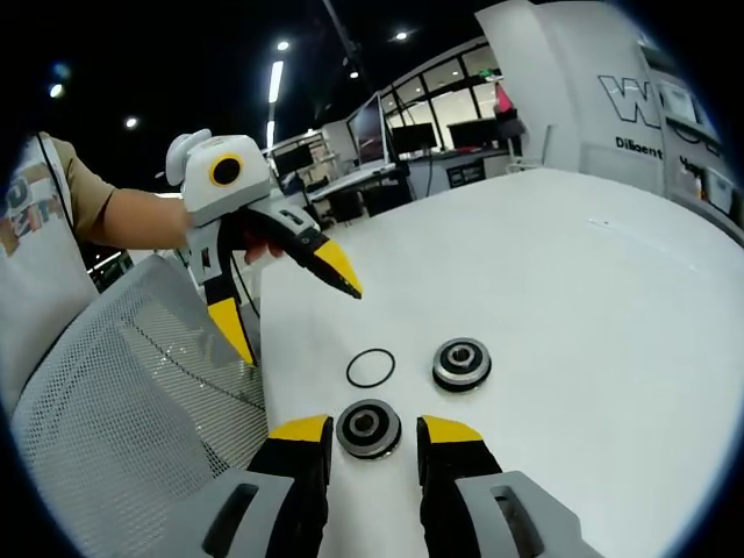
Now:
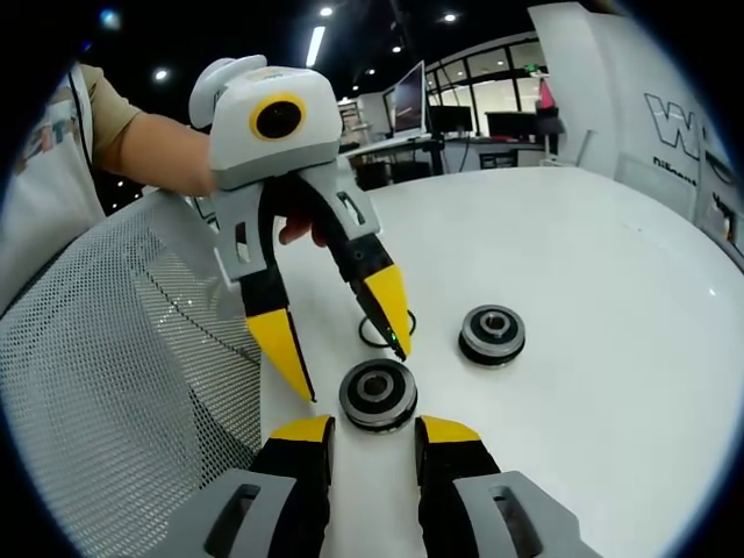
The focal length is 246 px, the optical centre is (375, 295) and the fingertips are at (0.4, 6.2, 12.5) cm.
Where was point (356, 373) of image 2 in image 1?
[348, 414]
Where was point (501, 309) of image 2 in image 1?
[466, 341]
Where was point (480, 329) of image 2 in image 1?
[449, 363]
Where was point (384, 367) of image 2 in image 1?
[370, 407]
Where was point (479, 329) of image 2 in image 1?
[448, 363]
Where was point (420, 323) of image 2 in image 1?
[397, 364]
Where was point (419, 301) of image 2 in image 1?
[396, 338]
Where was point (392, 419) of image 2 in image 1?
[381, 447]
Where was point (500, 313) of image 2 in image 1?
[465, 345]
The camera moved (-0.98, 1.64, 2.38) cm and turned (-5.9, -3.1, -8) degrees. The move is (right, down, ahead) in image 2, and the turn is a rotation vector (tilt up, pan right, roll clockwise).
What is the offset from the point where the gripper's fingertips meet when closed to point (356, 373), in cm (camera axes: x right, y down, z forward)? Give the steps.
In image 1: (348, 414)
Lens distortion: small
Without the rotation = (348, 414) rotated by (5.9, 3.1, 8) degrees = (348, 380)
Parallax in x = 348 − 356 = -8 px, too small to triangulate
Estimated depth ≈ 13.3 cm
Right of the camera ≈ -1.0 cm
Down from the camera ≈ 4.4 cm
Offset = (right, down, depth) − fingertips = (-1.0, 4.4, 13.3) − (0.4, 6.2, 12.5) = (-1.4, -1.8, 0.8) cm
If I closed now, would that point be between the fingertips? maybe
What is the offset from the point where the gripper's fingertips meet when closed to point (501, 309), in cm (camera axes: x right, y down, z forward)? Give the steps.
In image 1: (466, 341)
Lens distortion: too large to triangulate
Estimated depth ≈ 14.8 cm
Right of the camera ≈ 8.4 cm
Down from the camera ≈ 1.0 cm
Offset = (right, down, depth) − fingertips = (8.4, 1.0, 14.8) − (0.4, 6.2, 12.5) = (8.0, -5.2, 2.3) cm
If I closed now, would that point be between the fingertips? no
